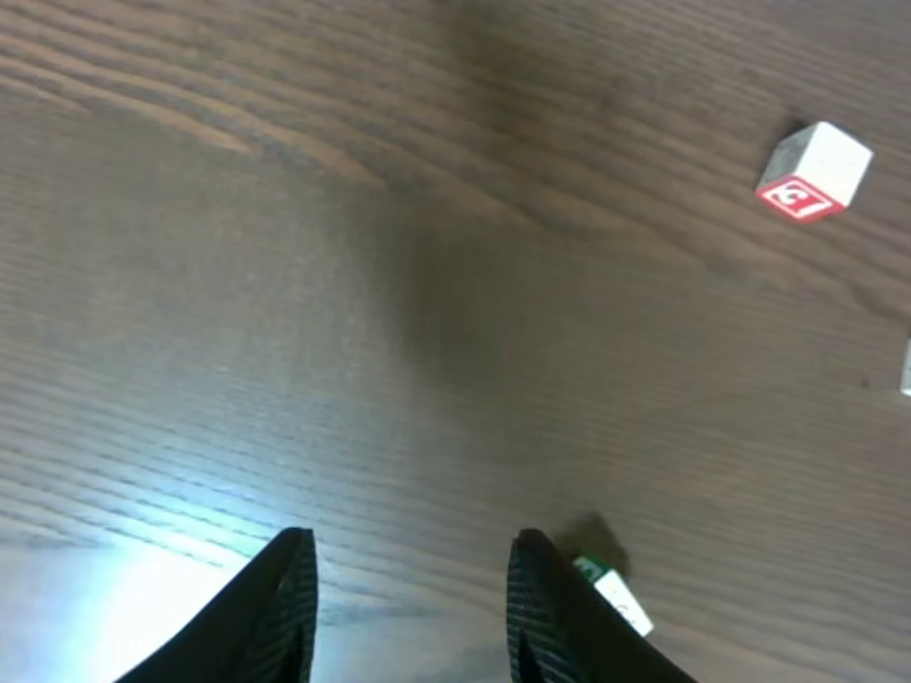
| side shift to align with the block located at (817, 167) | Right by 7 in. |
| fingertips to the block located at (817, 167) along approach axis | 8 in. |
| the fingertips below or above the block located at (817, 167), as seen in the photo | Below. |
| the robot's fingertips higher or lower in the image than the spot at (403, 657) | Higher. |
